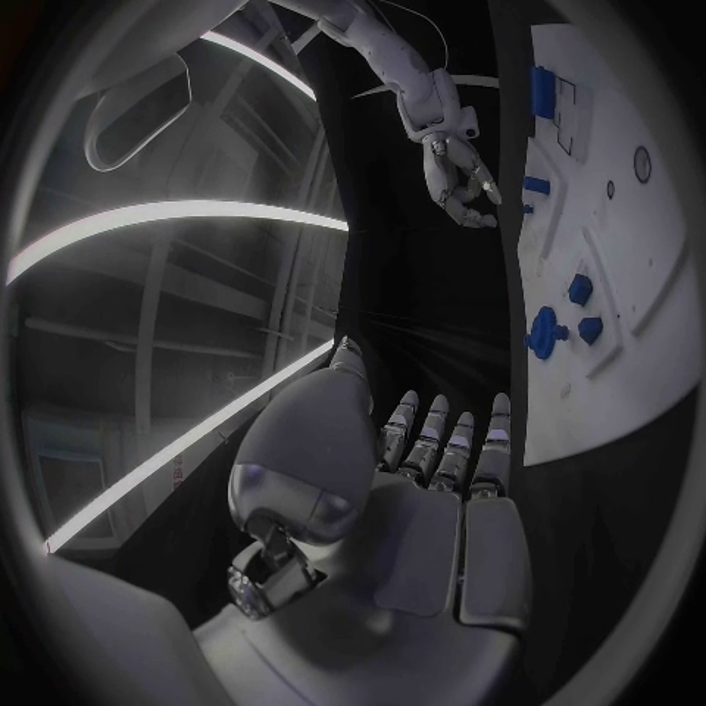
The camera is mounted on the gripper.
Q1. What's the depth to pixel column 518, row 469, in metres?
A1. 0.26

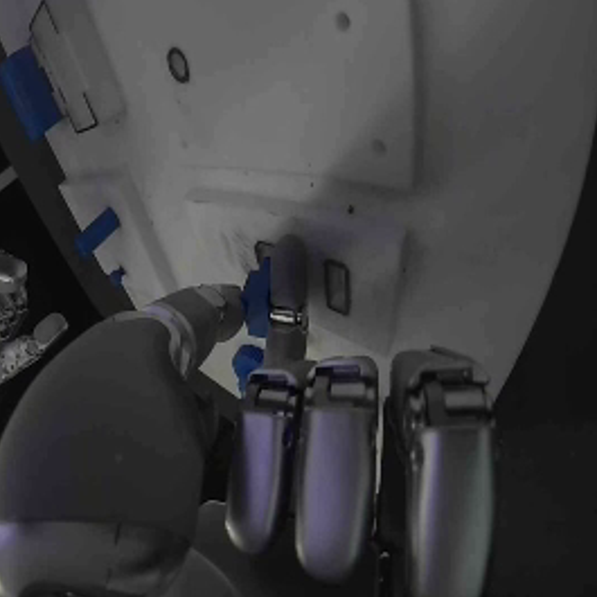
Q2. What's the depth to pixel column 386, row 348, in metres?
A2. 0.14

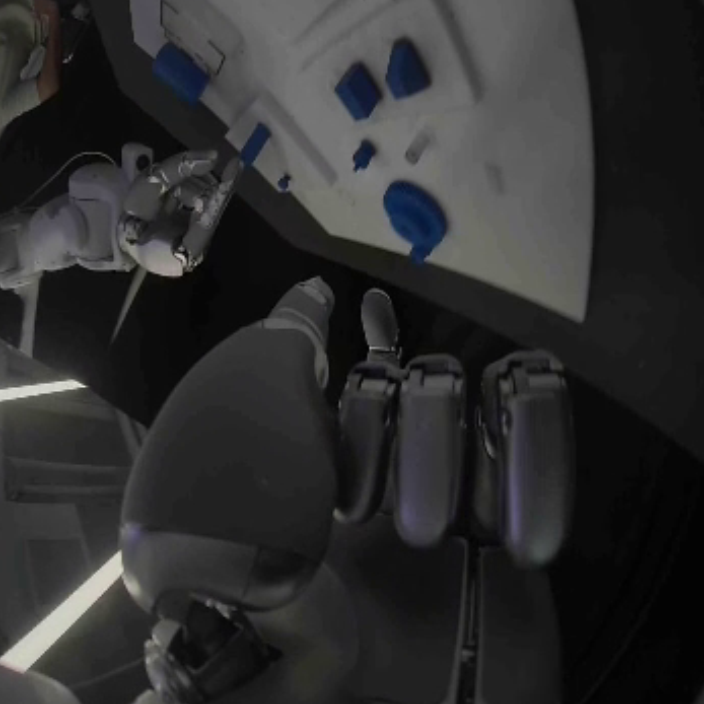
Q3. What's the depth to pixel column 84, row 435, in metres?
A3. 1.92

